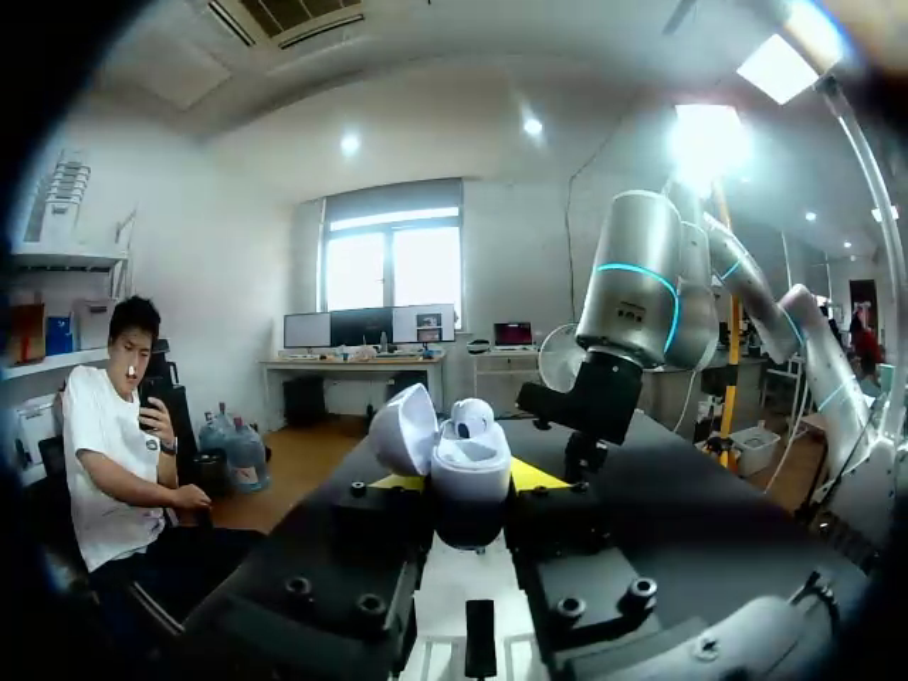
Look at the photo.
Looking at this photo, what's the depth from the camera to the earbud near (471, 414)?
around 111 millimetres
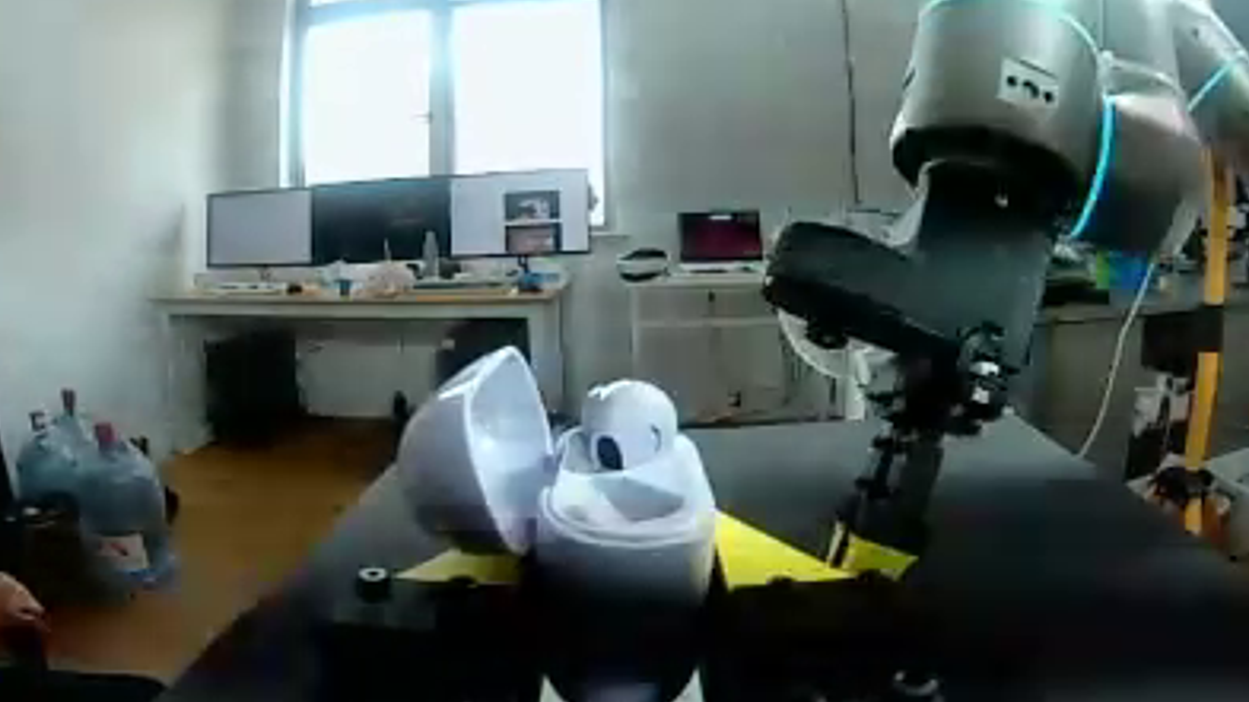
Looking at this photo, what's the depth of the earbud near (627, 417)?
around 109 millimetres
